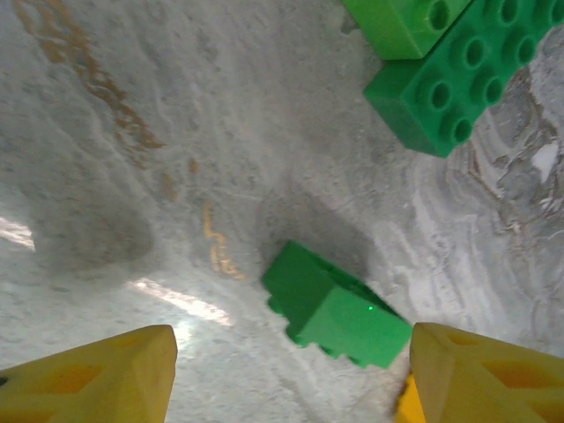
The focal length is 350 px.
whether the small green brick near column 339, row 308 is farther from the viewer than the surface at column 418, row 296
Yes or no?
No.
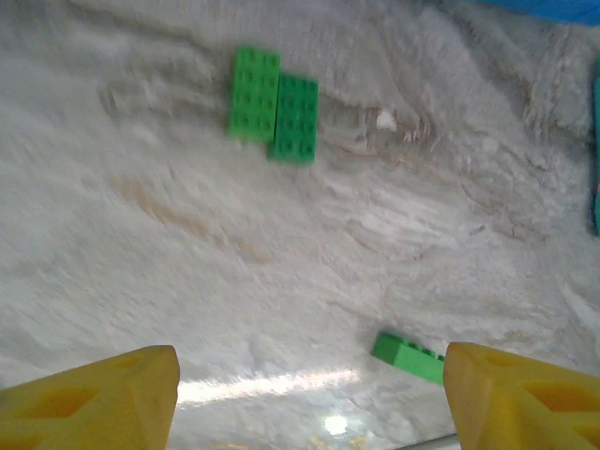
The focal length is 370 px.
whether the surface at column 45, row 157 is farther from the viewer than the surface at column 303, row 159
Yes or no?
No.
